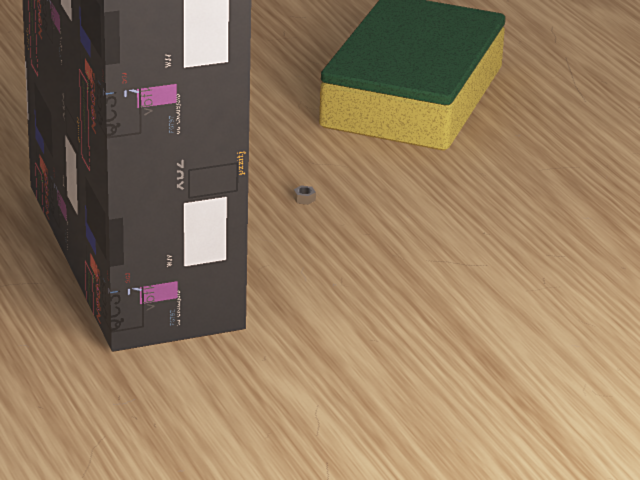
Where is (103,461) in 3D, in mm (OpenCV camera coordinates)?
(-87, 89, 856)

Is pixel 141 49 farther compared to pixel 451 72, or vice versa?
pixel 451 72

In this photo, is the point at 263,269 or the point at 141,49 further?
the point at 263,269

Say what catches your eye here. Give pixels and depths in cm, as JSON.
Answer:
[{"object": "nut", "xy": [304, 195], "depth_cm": 103.7}]

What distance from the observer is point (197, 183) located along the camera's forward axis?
2.937 ft

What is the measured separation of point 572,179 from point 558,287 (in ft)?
0.343

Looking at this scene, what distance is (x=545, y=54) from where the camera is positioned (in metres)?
1.194

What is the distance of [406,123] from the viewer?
42.88 inches

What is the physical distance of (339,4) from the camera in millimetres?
1243

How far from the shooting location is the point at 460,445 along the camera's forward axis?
2.865ft

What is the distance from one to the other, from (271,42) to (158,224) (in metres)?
0.318

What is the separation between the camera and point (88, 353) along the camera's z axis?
36.32 inches

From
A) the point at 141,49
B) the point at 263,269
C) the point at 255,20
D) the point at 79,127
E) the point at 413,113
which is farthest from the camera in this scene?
the point at 255,20

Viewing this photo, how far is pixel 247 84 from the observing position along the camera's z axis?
880 mm

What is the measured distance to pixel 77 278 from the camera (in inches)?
38.17

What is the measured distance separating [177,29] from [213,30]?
0.015 metres

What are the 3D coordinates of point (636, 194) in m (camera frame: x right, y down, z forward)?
(0.157, -0.023, 1.059)

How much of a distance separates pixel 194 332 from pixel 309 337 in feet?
0.167
